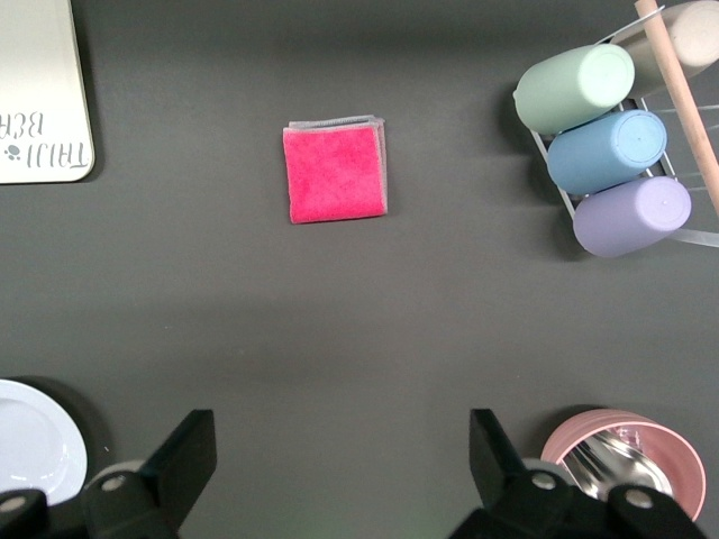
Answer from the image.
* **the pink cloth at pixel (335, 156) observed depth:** 52.8 centimeters
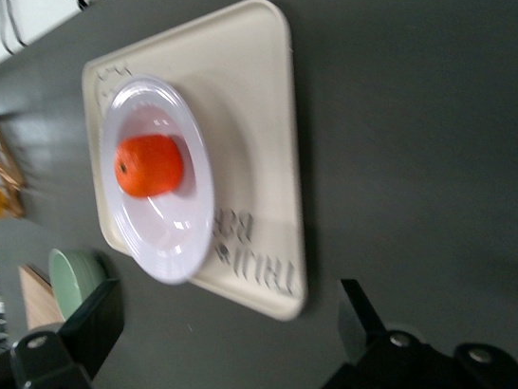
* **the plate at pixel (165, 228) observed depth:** 43.7 centimeters
